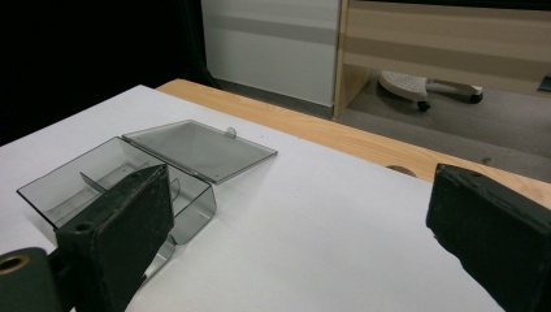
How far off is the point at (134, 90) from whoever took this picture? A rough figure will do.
60 centimeters
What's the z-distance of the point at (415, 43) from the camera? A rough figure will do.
118 centimeters
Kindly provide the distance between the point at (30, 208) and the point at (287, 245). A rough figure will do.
32 centimeters
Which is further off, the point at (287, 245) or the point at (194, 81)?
the point at (194, 81)
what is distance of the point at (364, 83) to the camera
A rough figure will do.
186 centimeters
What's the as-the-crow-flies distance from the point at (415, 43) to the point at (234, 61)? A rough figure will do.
102 centimeters
